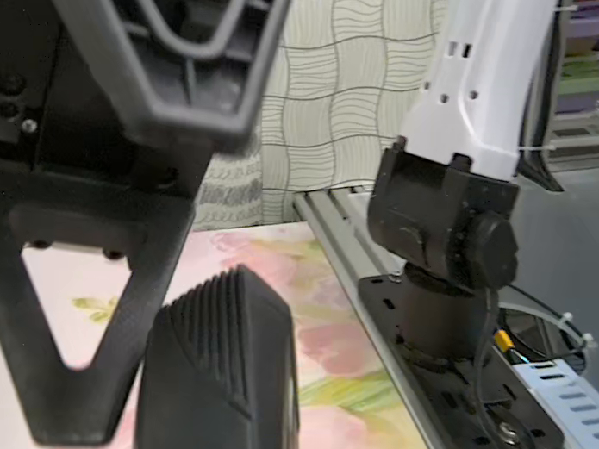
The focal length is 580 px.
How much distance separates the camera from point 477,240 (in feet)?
1.255

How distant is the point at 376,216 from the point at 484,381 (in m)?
0.132

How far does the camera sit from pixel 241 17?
8.6 cm

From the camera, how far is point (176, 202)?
16.6 centimetres

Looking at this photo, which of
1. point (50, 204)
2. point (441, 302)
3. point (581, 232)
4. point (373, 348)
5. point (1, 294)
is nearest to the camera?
point (1, 294)

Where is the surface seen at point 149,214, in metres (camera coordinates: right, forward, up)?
(-0.043, 0.158, 0.003)

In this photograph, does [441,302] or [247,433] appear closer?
[247,433]

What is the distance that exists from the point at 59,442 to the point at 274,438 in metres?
0.043

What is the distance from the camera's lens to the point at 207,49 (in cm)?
7.6

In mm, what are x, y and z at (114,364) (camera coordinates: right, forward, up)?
(-39, 118, -27)

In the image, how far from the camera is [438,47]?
15.38 inches

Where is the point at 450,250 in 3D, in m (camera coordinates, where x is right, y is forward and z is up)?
(0.090, 0.384, -0.014)

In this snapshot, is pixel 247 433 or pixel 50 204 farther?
pixel 50 204

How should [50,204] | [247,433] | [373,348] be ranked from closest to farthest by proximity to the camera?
[247,433]
[50,204]
[373,348]

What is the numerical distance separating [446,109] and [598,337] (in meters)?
0.239

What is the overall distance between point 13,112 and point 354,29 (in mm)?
588

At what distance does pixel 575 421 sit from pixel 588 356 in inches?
2.98

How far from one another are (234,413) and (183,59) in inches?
1.98

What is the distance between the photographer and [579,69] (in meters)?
0.874

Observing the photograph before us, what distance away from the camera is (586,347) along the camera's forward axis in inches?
19.20

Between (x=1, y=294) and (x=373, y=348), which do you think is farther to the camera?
(x=373, y=348)

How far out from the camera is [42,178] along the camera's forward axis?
0.494ft

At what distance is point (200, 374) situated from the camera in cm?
9.5
